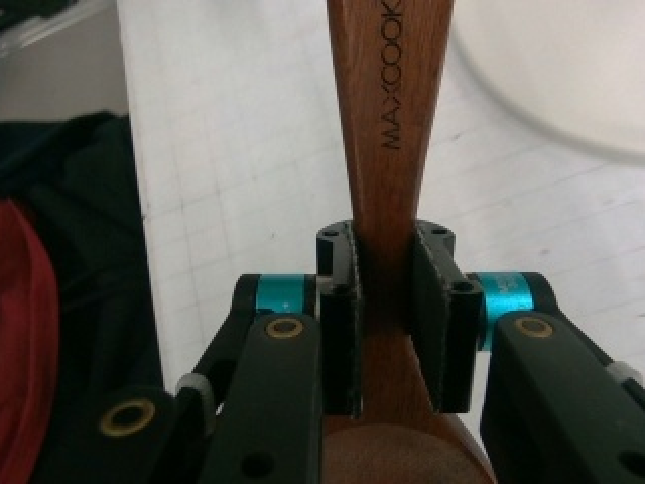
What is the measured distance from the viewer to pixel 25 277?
0.347 meters

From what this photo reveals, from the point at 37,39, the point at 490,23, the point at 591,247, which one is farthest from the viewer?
the point at 37,39

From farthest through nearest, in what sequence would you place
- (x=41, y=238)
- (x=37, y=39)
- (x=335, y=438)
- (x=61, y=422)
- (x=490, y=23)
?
(x=37, y=39), (x=41, y=238), (x=61, y=422), (x=490, y=23), (x=335, y=438)

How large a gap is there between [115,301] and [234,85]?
7.85 inches

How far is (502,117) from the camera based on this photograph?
211 mm

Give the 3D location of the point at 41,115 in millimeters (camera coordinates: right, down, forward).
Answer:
(-858, -386, 1357)

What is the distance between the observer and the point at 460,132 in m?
0.216

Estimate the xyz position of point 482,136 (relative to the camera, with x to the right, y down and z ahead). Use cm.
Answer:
(7.9, -5.2, 21.2)

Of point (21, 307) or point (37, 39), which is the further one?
point (37, 39)

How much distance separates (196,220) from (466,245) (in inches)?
5.82

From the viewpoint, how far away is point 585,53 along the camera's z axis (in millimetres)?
196

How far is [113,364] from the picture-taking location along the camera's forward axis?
1.113 ft

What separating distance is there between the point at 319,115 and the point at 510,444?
0.681ft

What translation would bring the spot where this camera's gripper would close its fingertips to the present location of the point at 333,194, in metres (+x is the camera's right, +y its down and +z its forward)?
(-0.006, -0.031, 0.117)

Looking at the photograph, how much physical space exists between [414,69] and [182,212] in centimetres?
21.1

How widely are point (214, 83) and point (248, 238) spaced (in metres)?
0.106

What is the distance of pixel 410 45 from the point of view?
0.067m

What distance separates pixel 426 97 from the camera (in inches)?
2.77

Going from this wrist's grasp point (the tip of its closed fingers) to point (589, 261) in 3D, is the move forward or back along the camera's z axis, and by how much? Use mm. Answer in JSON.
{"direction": "forward", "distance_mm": 72}

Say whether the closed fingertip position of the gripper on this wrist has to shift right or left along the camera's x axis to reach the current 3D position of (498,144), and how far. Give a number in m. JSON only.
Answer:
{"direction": "right", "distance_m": 0.073}

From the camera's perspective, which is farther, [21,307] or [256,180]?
[21,307]

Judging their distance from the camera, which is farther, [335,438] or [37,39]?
[37,39]

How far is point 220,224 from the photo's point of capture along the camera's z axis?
24.6 centimetres

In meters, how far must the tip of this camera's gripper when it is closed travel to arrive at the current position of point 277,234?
0.127

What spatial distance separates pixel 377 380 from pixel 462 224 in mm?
131

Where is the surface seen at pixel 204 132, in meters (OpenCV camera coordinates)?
(-0.071, -0.066, 0.266)

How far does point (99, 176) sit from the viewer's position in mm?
417
